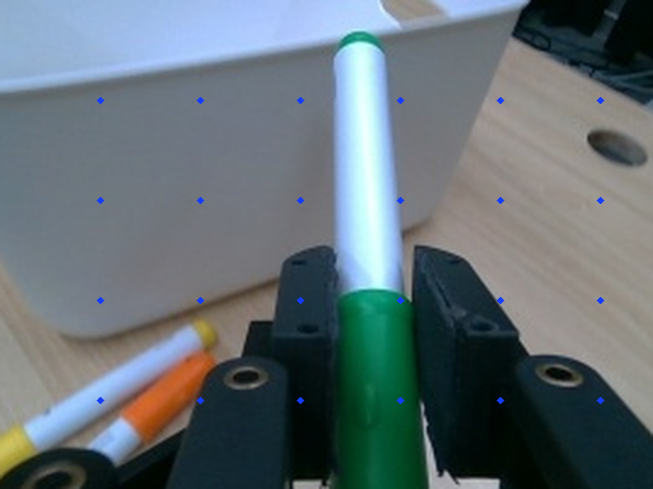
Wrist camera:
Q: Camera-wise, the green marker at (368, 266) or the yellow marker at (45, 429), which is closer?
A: The green marker
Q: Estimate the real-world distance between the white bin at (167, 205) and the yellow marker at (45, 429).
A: 11 cm
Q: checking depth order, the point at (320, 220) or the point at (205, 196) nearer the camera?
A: The point at (205, 196)
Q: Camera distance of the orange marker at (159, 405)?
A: 23 cm
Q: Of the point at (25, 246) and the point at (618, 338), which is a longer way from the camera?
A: The point at (618, 338)
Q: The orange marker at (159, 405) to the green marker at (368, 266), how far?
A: 17 cm
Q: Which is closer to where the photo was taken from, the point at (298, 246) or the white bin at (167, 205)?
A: The white bin at (167, 205)
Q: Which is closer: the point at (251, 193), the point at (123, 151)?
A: The point at (123, 151)
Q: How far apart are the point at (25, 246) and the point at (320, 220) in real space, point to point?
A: 13 cm
